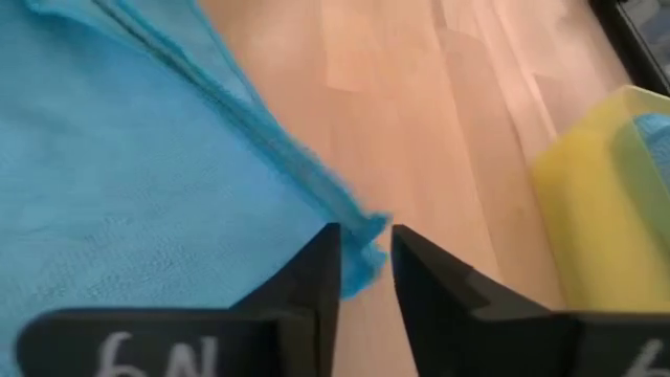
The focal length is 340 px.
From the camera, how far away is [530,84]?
28.0cm

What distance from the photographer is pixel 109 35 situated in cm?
15.7

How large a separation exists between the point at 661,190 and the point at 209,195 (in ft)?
0.690

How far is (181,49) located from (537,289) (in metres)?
0.230

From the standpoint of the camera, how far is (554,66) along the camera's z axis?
1.005 feet

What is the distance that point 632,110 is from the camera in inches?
7.27

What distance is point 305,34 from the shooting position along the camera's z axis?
0.695 ft

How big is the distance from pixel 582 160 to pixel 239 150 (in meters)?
0.197

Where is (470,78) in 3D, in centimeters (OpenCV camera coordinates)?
(10.2, -8.3, 25.4)

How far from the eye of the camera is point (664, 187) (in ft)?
0.517

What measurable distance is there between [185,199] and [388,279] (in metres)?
0.099

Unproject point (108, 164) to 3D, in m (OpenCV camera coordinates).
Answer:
(-0.094, -0.010, 0.138)

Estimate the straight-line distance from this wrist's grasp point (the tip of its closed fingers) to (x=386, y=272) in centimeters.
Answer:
6.0

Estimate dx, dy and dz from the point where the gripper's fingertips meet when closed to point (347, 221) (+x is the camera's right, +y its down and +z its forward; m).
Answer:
(-0.005, -0.002, 0.055)

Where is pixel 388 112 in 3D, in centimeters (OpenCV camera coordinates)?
(3.3, -4.7, 20.9)

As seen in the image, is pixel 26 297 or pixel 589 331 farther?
pixel 26 297

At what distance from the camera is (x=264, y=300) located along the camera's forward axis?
6.1cm

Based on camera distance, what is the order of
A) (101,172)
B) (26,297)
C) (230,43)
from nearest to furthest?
(26,297) → (101,172) → (230,43)

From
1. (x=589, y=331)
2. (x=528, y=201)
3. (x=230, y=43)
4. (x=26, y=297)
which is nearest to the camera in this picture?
(x=589, y=331)

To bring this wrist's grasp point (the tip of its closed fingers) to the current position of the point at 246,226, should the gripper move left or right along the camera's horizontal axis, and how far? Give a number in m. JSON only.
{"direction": "left", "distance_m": 0.050}

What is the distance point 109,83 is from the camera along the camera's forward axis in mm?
152

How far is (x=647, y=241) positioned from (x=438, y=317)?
164mm

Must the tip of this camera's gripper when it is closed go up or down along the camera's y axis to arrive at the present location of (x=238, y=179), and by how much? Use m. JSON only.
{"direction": "up", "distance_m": 0.023}

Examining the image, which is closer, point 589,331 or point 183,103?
point 589,331

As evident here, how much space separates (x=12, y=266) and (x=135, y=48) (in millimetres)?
106

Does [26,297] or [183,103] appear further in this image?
[183,103]

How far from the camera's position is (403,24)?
252mm
